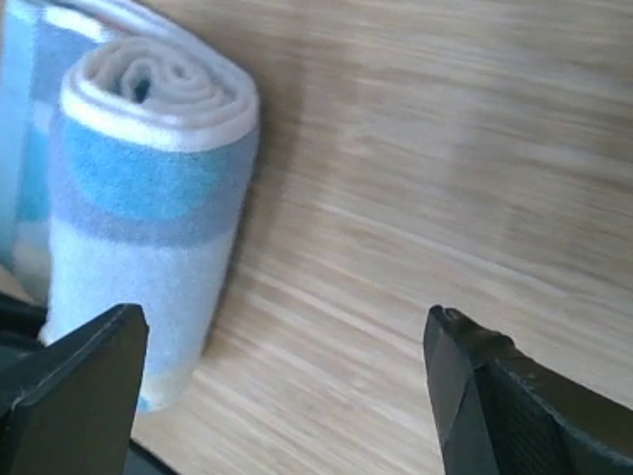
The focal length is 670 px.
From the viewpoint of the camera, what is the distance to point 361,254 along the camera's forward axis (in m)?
0.201

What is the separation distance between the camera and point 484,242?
0.571ft

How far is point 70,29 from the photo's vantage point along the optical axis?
0.746 ft

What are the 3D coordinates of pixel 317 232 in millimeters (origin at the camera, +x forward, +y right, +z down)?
(209, 0, -2)

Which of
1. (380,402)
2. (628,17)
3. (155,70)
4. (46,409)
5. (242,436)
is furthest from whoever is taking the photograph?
(242,436)

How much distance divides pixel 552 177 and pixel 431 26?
4.7 centimetres

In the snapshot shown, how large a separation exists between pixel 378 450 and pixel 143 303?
9.2 cm

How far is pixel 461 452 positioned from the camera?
12.2 centimetres

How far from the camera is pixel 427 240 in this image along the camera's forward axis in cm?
18.4

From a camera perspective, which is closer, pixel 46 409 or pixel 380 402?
pixel 46 409

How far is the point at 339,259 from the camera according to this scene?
207 mm

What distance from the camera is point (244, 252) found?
0.234m

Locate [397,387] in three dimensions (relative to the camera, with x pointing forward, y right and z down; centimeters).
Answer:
(21.0, 2.5, 4.7)

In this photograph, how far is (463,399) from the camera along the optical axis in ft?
0.396

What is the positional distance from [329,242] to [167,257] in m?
0.050

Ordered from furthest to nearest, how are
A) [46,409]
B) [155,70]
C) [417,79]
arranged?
[155,70] → [417,79] → [46,409]

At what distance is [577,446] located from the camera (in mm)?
74

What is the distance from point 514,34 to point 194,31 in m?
0.107

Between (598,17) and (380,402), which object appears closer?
(598,17)

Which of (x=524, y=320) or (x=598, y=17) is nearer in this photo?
(x=598, y=17)

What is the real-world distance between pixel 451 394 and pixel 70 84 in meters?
0.130

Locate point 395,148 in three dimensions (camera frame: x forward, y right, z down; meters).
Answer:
(0.181, 0.021, -0.024)

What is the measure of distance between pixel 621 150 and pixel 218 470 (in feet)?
0.727
